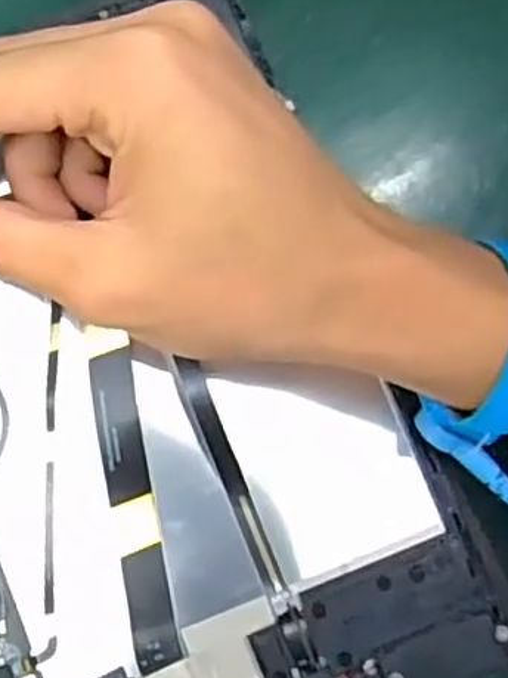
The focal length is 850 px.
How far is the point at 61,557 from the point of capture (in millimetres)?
256

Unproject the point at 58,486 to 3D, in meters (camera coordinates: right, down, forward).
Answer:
(-0.061, 0.046, 0.257)

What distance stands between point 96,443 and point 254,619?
0.07 meters

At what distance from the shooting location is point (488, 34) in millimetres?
683

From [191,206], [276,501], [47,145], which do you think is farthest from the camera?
[276,501]

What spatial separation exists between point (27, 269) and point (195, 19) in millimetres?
78

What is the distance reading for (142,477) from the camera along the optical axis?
262 millimetres

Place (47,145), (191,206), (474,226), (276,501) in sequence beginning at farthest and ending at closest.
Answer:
(474,226)
(276,501)
(47,145)
(191,206)

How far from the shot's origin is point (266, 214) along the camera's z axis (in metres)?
0.21

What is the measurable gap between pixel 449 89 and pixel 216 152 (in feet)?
1.85

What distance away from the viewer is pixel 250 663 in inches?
10.21

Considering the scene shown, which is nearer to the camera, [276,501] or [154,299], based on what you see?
[154,299]

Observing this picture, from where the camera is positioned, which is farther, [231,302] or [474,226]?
[474,226]

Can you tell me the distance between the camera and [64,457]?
0.26m

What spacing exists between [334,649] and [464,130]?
0.54 m

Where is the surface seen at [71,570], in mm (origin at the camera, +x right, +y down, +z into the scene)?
(-57, 71, 256)

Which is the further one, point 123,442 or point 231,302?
point 123,442

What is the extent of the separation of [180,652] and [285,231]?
0.13 m

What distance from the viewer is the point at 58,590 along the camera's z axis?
0.836ft

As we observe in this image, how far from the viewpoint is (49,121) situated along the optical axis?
0.20 meters

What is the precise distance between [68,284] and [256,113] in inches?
2.56

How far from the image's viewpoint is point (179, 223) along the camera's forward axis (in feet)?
0.69

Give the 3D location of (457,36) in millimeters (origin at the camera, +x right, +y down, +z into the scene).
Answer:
(156, -240, 701)
